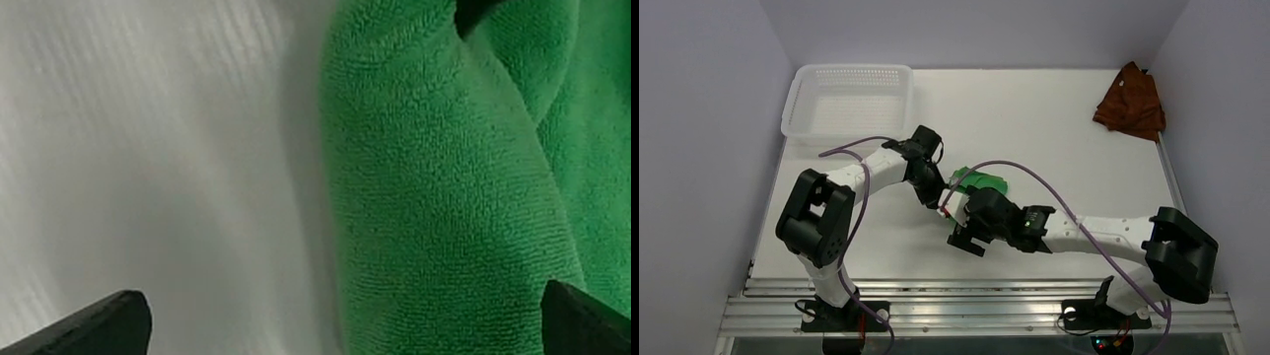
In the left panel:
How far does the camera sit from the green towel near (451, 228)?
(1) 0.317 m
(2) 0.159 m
2
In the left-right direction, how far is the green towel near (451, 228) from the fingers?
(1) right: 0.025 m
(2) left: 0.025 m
1
